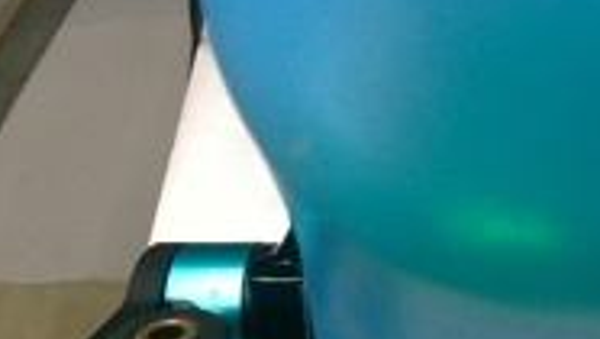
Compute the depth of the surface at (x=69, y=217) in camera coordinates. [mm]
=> That's 1283 millimeters.
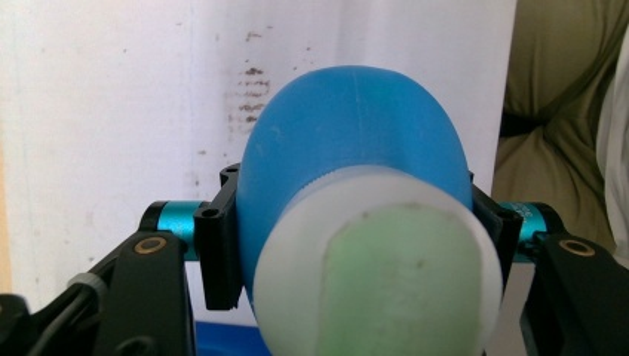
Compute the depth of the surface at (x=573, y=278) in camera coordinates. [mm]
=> That's 65 millimeters.
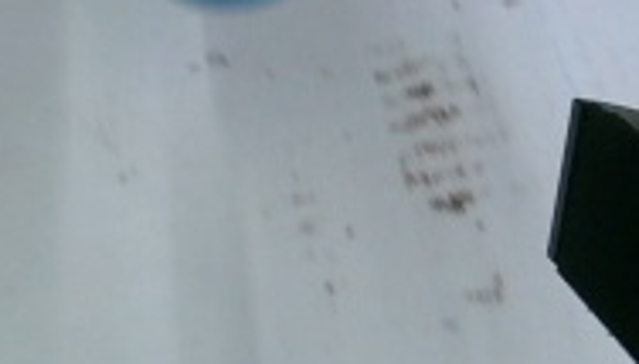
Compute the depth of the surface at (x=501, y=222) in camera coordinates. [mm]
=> That's 284 millimeters.
